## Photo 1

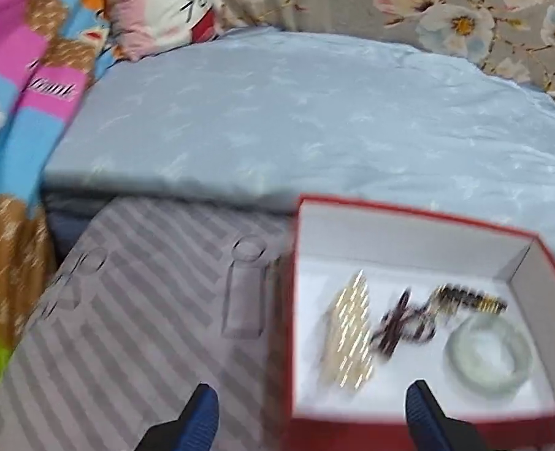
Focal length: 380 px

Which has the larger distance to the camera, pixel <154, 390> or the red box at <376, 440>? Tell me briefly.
Pixel <154, 390> lies farther out.
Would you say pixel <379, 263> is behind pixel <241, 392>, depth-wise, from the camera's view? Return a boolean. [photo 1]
True
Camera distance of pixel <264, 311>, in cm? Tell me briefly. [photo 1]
The camera is 27.4 cm from pixel <264, 311>.
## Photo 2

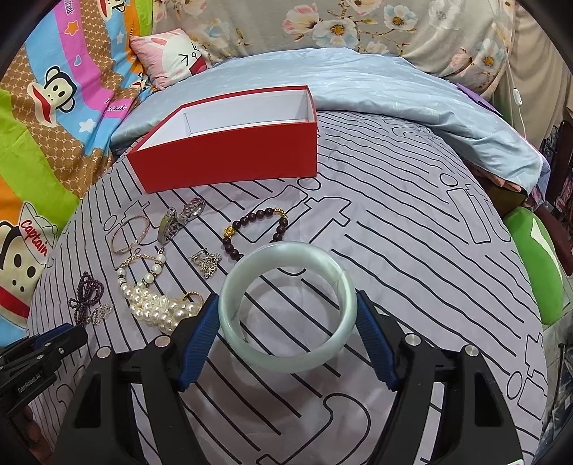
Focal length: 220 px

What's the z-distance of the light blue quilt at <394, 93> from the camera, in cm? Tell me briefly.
37.3 cm from the camera.
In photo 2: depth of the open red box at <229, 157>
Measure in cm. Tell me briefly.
The camera is 21.5 cm from the open red box at <229, 157>.
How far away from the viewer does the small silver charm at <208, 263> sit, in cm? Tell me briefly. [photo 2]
17.9 cm, roughly.
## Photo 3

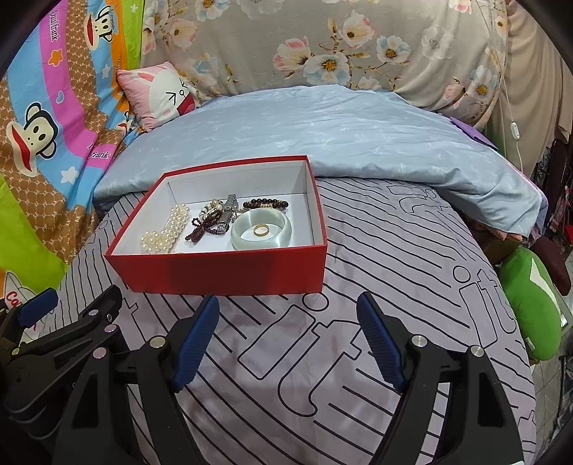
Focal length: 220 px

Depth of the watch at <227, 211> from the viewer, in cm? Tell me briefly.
Approximately 29.8 cm.
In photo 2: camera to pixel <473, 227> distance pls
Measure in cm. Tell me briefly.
16.9 cm or so.
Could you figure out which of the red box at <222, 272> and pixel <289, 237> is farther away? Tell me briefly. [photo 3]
I think pixel <289, 237>.
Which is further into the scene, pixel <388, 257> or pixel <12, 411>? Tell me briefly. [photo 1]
Farther: pixel <388, 257>
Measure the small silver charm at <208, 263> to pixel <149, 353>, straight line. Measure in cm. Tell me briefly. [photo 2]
Approximately 12.1 cm.
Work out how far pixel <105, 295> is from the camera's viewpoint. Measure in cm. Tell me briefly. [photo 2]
Its depth is about 16.6 cm.
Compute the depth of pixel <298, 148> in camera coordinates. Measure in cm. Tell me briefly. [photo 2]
Approximately 20.5 cm.
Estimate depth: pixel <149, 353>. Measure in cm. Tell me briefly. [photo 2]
Pixel <149, 353> sits about 6.1 cm away.
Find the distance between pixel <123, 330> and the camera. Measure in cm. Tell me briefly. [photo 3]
Close to 18.2 cm.
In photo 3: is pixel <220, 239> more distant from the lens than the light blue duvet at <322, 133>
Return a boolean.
False
